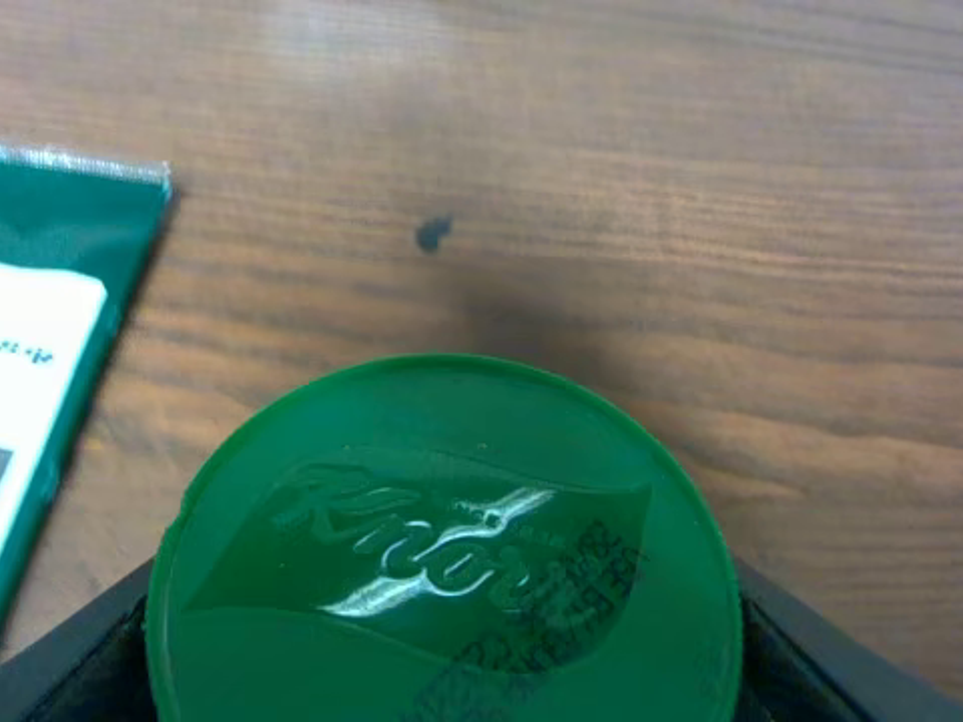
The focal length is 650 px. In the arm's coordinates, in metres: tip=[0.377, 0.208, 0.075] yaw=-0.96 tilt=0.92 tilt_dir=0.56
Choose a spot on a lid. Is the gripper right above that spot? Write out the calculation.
Lid: at (444, 558)
Where the gripper would land: (430, 596)
Offset right in the image: about 0.001 m
Offset up in the image: about 0.001 m
Image right, in the arm's axes = (cos(yaw), sin(yaw)) = (cos(-0.96), sin(-0.96)) = (0.574, -0.819)
Image up, in the arm's axes = (-sin(yaw), cos(yaw)) = (0.819, 0.574)
Move = offset right * image right + offset up * image up = 0.001 * (0.574, -0.819) + 0.001 * (0.819, 0.574) = (0.001, 0.000) m
New position = tip + move = (0.377, 0.208) + (0.001, 0.000) = (0.378, 0.208) m
Length of the move = sqrt(0.001^2 + 0.000^2) = 0.001 m
Lined up (within 0.02 m)? 0.001 < 0.02, so yes
